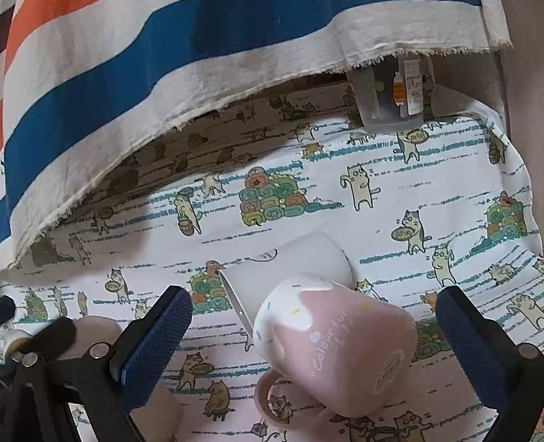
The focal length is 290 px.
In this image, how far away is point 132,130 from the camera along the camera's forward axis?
0.279 metres

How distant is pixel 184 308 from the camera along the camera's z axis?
111mm

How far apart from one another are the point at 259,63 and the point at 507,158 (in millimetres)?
311

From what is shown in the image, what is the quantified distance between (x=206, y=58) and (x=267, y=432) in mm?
303

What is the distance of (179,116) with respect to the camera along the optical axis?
9.19 inches

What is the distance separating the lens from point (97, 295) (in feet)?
1.239

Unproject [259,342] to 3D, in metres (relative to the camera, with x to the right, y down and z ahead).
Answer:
(-0.011, 0.085, 0.195)

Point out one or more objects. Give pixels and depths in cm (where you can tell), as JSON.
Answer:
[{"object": "pink mug", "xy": [339, 339], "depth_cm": 15.3}, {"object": "white cup", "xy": [296, 268]}]

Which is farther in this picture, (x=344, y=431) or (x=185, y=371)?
(x=185, y=371)

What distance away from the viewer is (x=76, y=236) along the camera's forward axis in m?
0.355

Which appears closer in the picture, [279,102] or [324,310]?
[324,310]

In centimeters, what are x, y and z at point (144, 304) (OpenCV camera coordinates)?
(-17.9, 11.6, 36.9)

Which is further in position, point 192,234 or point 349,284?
point 192,234

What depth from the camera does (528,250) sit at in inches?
9.73

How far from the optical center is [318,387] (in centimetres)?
15.7

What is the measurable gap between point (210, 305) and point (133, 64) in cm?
28.7

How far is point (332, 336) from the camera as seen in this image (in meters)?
0.156

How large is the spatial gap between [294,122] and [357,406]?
14.25 inches
